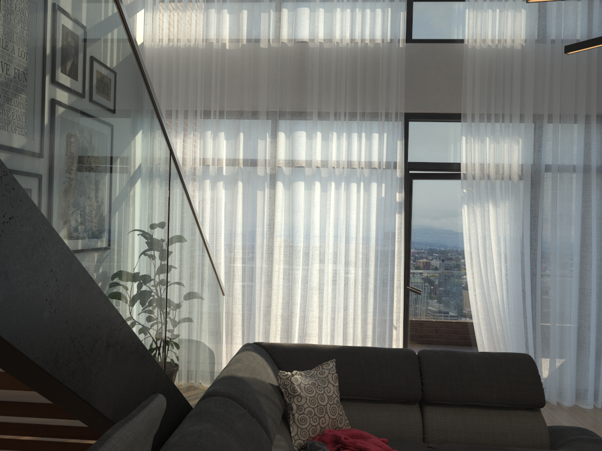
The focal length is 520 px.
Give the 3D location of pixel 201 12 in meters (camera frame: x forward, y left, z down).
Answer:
(4.53, 0.86, -1.85)

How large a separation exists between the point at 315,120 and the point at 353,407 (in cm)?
255

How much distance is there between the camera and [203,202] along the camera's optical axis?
15.4 ft

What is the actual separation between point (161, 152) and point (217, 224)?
2.72 m

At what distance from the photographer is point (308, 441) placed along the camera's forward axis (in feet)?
8.06

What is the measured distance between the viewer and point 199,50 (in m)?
4.55

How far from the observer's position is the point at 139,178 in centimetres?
175

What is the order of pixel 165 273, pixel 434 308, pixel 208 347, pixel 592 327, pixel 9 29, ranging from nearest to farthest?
pixel 9 29 < pixel 165 273 < pixel 208 347 < pixel 592 327 < pixel 434 308

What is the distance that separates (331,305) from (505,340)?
1452 mm

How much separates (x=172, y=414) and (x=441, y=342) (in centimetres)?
337

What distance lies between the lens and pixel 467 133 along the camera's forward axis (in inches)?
173

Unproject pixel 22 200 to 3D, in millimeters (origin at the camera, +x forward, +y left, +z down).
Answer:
(1031, 551, -49)

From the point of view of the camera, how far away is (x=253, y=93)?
4.65 m

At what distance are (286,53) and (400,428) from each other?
3.28 meters

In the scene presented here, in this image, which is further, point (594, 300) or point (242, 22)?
point (242, 22)

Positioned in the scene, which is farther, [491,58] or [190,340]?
[491,58]

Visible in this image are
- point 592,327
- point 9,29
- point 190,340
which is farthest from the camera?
point 592,327

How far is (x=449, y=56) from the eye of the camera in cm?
459

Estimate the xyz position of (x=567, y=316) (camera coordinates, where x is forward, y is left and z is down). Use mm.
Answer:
(4326, -2212, 759)

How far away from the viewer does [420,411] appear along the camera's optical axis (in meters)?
2.82

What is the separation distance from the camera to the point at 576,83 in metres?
4.37

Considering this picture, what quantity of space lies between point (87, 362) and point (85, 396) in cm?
8
